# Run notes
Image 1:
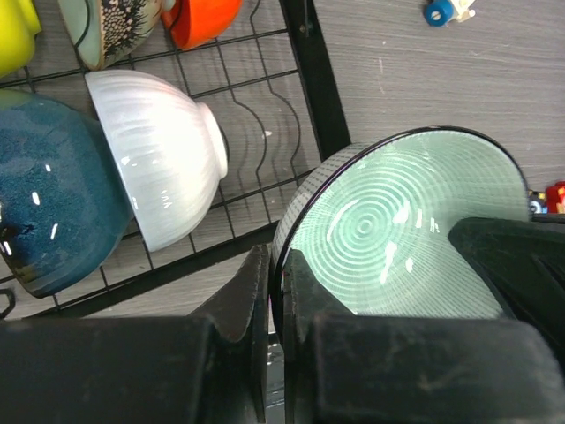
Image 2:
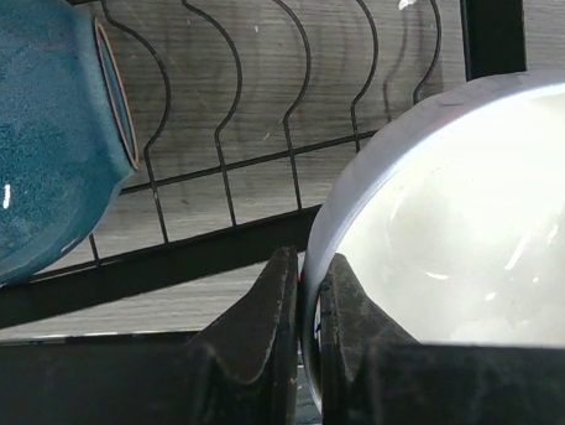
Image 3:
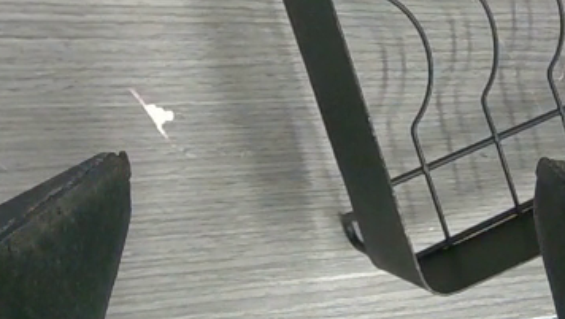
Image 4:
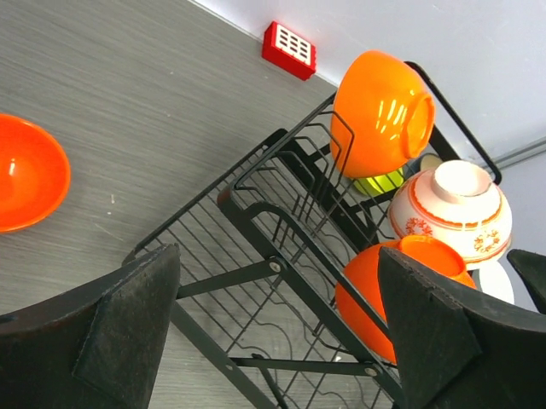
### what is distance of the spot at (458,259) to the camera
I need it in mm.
approx. 258 millimeters

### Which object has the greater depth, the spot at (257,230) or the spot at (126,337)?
the spot at (257,230)

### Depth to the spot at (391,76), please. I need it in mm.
approx. 297 millimeters

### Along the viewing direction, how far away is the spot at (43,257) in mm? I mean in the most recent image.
approx. 368 millimeters

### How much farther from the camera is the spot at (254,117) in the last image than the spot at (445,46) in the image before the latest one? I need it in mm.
284 millimeters

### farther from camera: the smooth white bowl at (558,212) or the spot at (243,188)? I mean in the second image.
the spot at (243,188)

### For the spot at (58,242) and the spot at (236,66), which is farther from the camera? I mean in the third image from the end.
the spot at (236,66)

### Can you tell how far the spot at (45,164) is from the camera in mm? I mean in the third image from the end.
approx. 171 millimeters

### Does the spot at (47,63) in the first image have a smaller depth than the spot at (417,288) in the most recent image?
no

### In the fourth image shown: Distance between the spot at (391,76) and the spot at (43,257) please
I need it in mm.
approx. 367 millimeters

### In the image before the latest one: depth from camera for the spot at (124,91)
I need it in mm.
approx. 276 millimeters

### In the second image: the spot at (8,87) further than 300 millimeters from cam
no

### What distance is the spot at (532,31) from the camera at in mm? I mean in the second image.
approx. 298 millimeters

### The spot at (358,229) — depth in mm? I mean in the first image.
approx. 172 millimeters

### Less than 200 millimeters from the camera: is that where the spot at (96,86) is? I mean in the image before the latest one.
no

